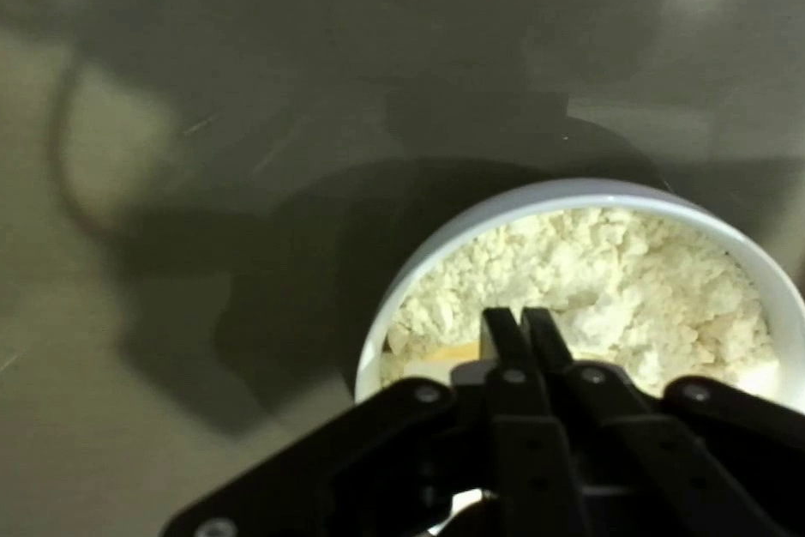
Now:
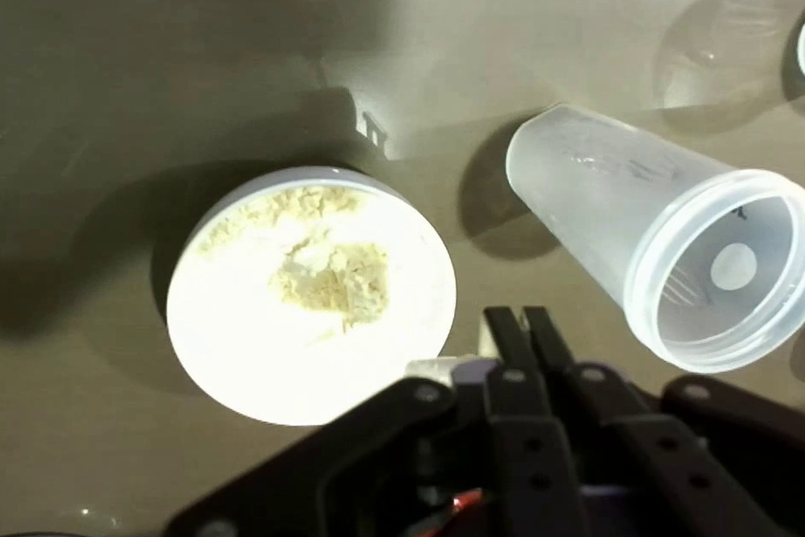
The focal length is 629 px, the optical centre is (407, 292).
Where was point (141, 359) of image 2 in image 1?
[299, 408]
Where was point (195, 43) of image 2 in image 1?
out of view
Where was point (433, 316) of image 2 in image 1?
hidden
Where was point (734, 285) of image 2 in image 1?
out of view
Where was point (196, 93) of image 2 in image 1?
[460, 56]
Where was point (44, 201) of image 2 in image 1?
[228, 178]
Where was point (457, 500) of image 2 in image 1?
moved
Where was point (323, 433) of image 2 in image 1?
on the gripper
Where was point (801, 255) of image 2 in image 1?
out of view
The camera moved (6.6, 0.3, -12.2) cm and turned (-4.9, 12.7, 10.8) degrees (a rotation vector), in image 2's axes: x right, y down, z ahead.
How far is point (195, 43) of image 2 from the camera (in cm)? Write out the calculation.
In image 1: out of view, so can't triangulate
Depth: about 33.8 cm
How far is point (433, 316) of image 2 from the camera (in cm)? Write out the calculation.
In image 1: hidden, so can't triangulate
Depth: about 38.1 cm
